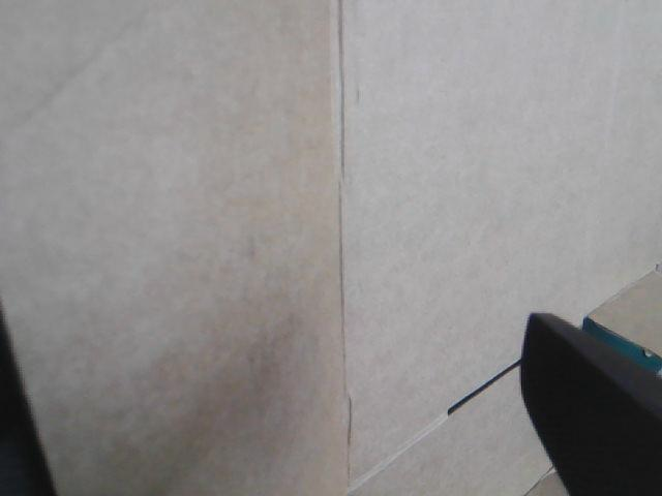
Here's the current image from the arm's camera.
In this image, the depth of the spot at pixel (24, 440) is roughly 0.08 m.
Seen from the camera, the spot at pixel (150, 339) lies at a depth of 0.14 m.
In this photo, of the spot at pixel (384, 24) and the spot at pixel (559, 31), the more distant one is the spot at pixel (559, 31).
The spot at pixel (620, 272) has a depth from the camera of 0.37 m.
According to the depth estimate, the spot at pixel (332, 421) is 0.20 m from the camera.
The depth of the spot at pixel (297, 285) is 0.17 m.
